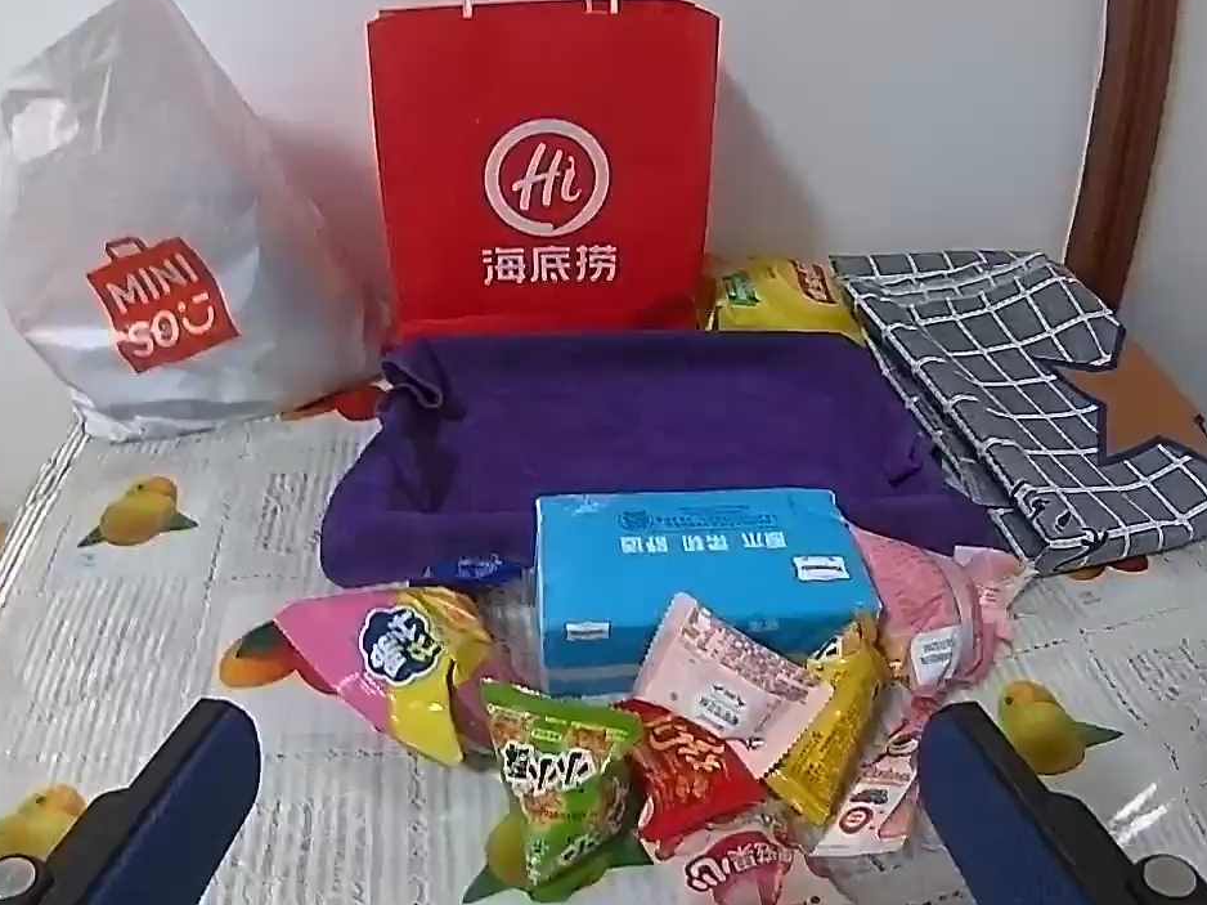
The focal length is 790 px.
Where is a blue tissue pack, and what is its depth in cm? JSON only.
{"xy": [770, 561], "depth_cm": 35.4}
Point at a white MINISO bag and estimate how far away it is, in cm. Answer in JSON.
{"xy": [155, 252], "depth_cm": 43.9}
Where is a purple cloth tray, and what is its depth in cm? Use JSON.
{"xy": [490, 428], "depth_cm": 53.4}
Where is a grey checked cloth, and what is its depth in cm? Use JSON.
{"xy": [977, 335], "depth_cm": 59.4}
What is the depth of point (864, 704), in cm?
31.3
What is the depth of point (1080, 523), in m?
0.411
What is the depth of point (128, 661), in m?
0.366
